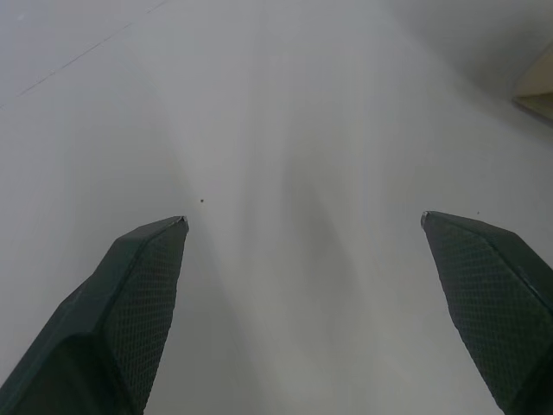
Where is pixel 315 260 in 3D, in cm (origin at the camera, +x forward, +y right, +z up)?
(15.2, 1.6, -2.3)

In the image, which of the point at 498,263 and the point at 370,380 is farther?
the point at 370,380

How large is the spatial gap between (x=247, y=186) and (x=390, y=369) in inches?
4.05

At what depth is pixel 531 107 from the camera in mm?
166

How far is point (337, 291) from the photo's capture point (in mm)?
144

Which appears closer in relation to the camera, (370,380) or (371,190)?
(370,380)

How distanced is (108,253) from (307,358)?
0.093 m

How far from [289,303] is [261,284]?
1.5 cm

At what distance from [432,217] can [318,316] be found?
0.221 feet

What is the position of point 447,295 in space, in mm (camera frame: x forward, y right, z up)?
(88, 43, -22)

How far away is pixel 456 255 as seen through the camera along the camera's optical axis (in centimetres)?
8.3

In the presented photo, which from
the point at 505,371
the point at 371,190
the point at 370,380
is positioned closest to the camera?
the point at 505,371

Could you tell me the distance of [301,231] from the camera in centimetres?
15.9

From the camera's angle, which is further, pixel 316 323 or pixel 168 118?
pixel 168 118

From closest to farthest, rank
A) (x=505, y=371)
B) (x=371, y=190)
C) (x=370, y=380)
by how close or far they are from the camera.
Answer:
(x=505, y=371) < (x=370, y=380) < (x=371, y=190)

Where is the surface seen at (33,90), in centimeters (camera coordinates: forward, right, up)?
(23.3, -17.1, 8.3)

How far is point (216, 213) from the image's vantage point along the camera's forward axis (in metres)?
0.170

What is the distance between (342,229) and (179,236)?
0.084 meters

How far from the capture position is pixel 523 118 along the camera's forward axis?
167 mm

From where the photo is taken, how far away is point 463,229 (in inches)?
3.17

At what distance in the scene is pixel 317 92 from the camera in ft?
0.620

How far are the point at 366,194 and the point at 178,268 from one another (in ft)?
0.330

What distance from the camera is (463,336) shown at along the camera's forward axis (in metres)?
0.080
